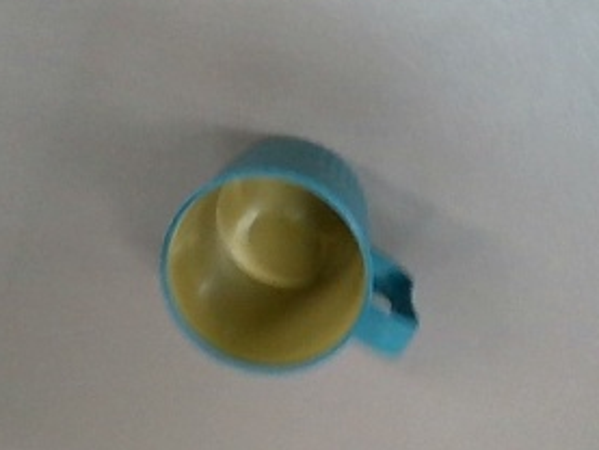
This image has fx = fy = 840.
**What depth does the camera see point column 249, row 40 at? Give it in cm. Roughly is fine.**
Around 38 centimetres.

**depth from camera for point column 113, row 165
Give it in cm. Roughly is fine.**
Around 40 centimetres.

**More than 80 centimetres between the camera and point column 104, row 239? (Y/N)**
N.

